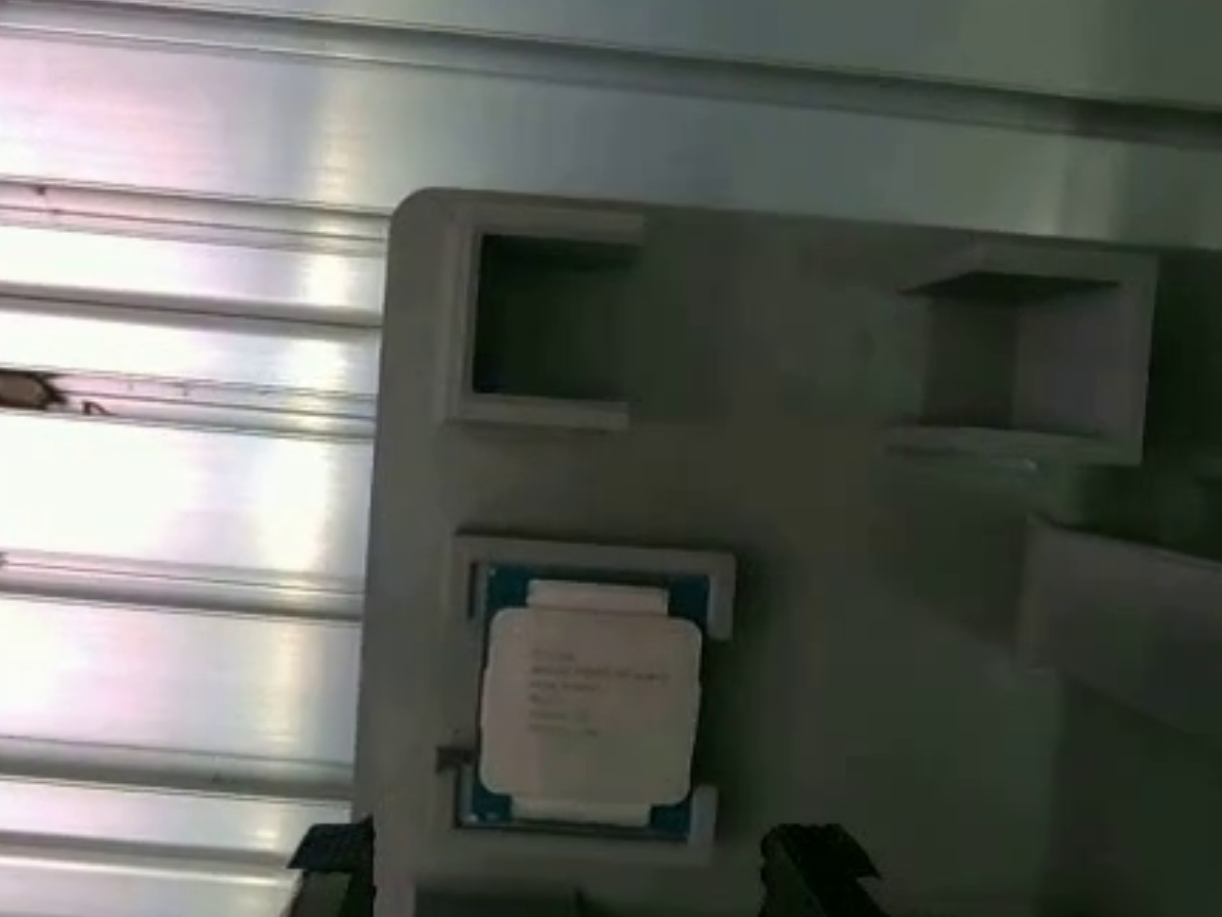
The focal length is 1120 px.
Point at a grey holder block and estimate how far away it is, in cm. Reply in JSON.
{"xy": [1036, 332], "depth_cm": 22.9}
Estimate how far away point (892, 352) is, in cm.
23.7
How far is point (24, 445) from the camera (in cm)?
24.0
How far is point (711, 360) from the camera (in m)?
0.236
